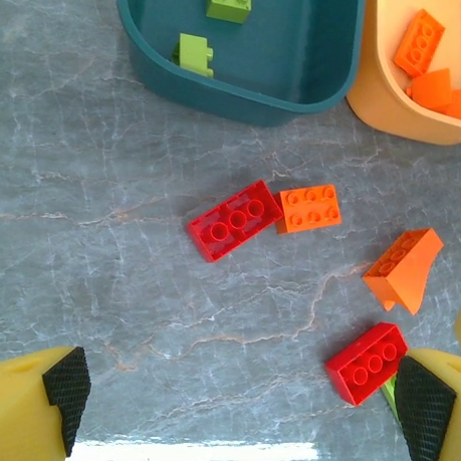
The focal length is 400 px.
Which side edge of the image, left or right, would the orange brick at (309, 209) reach if pushed sideways along the longest route out?
left

Does hugging the right side of the frame give more or less clearance from the orange brick at (309, 209) than hugging the left side?
less

